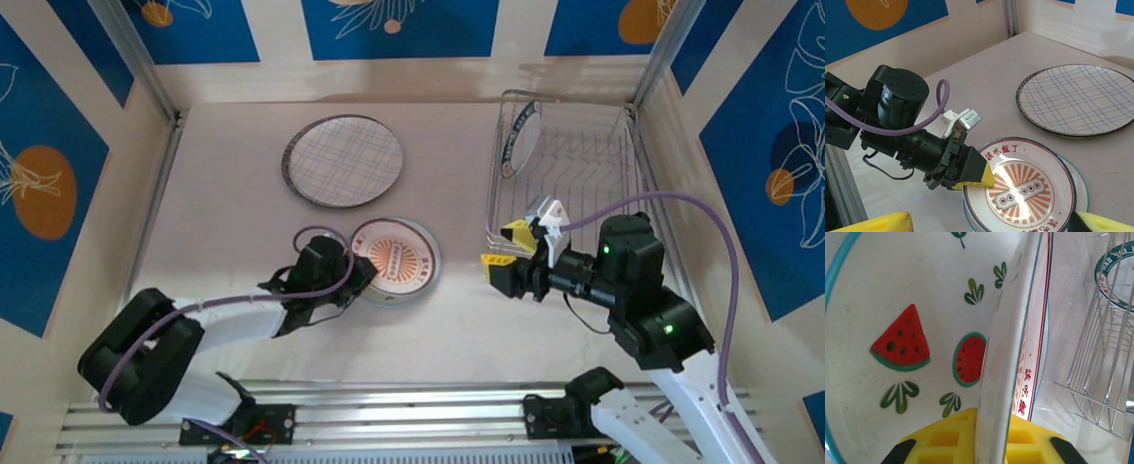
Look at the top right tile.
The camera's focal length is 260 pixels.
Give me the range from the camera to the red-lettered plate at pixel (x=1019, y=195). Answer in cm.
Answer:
The red-lettered plate at pixel (x=1019, y=195) sits about 40.0 centimetres away.
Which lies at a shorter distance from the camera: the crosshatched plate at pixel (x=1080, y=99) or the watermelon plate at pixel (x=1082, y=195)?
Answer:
The watermelon plate, by the look of it.
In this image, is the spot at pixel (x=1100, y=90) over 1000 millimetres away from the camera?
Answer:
no
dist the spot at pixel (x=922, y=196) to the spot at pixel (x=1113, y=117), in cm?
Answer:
Approximately 40.3 centimetres.
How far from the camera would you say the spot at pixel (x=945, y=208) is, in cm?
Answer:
Estimated at 45.0 centimetres.
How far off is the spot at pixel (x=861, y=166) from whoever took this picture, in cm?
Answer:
Close to 57.1 centimetres.
